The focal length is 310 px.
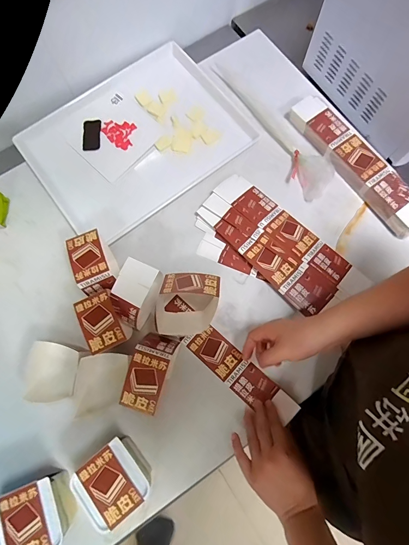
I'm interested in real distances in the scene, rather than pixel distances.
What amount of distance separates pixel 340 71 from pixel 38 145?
0.652 m

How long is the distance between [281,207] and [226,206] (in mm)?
115

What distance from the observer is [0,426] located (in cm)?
53.8

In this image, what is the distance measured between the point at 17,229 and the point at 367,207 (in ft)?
2.356

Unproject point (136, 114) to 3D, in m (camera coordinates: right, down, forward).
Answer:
(-0.149, -0.348, 0.682)

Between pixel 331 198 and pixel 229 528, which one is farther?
pixel 229 528

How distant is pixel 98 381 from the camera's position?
552mm

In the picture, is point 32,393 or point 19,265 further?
point 19,265

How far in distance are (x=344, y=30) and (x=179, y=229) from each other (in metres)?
0.485

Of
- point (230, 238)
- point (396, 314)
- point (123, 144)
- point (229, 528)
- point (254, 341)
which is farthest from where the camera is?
point (229, 528)

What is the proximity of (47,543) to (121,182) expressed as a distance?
610 millimetres

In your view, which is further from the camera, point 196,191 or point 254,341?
point 196,191

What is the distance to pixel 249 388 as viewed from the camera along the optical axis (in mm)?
552

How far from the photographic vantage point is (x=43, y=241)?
0.632m

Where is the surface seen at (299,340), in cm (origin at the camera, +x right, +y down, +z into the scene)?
(13.1, 9.3, 42.7)

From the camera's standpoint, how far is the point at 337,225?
0.630 meters

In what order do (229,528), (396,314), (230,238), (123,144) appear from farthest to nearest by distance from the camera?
(229,528) > (123,144) > (230,238) > (396,314)

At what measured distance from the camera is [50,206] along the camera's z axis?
64.4 centimetres

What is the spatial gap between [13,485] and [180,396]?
31.7cm

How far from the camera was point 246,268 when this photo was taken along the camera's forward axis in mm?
605

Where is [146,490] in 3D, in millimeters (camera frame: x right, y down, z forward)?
(-85, 319, 454)

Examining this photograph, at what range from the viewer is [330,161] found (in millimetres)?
636

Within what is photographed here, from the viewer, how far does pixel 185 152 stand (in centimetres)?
66.4
